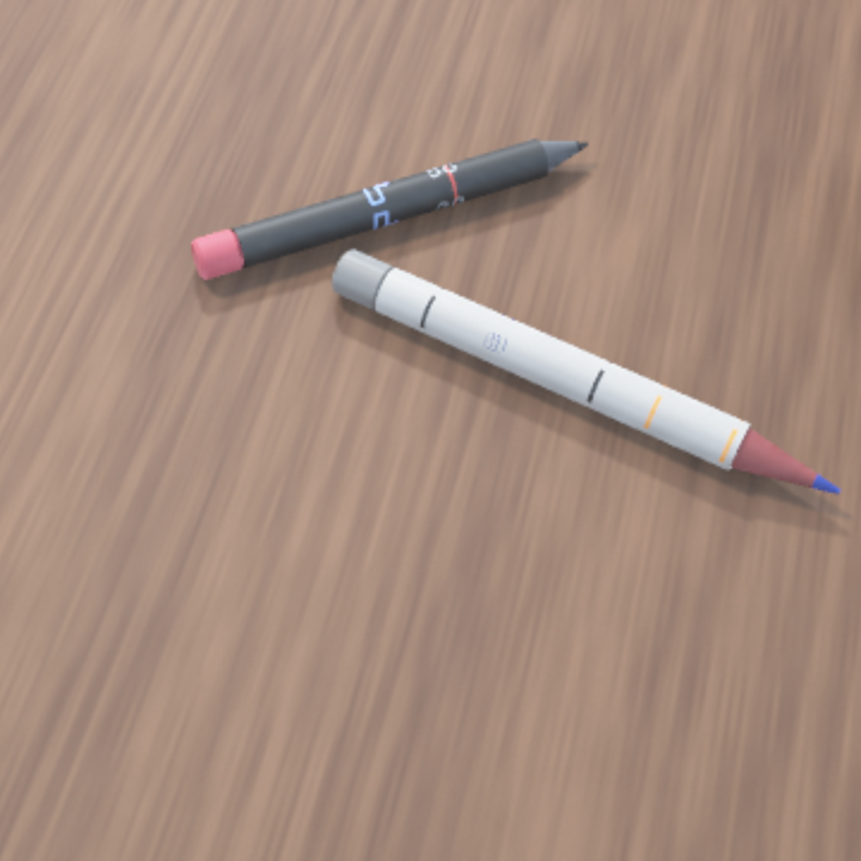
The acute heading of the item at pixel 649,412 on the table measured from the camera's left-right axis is 28 deg.
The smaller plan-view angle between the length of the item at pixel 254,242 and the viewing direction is 62 deg.
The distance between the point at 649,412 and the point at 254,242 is 11.0 cm.
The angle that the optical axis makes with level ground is 56 deg.
